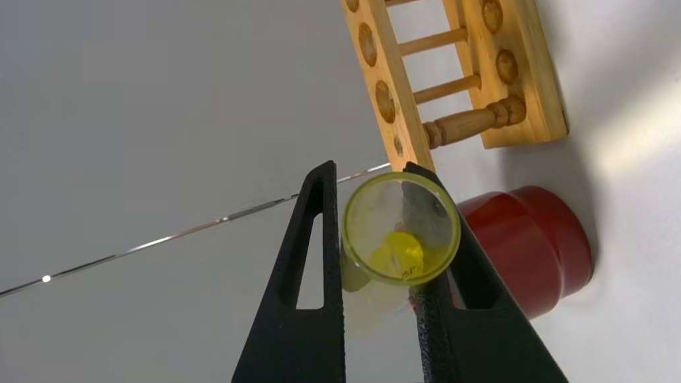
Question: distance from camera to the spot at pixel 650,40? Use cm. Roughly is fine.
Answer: The camera is 17 cm from the spot at pixel 650,40.

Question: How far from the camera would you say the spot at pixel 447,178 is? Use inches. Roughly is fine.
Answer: Approximately 15 in.

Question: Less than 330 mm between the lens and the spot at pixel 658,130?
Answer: yep

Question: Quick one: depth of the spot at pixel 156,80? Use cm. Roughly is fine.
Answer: 38 cm.

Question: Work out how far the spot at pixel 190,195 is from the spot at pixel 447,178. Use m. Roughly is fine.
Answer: I get 0.24 m.

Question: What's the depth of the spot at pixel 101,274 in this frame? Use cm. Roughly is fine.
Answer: About 39 cm.

